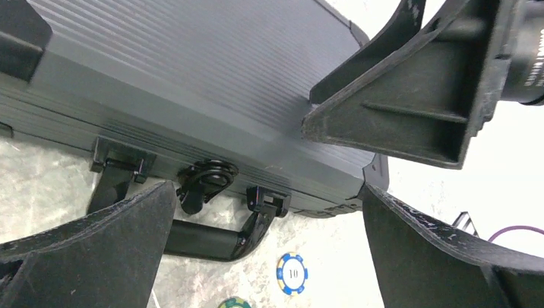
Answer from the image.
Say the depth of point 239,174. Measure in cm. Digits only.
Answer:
25
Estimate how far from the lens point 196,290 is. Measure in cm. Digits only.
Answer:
26
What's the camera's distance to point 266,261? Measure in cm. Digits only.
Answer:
31
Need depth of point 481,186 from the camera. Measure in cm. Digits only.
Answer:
63
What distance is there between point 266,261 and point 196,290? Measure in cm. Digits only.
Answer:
7
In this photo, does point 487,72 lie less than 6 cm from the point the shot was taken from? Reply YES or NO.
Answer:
NO
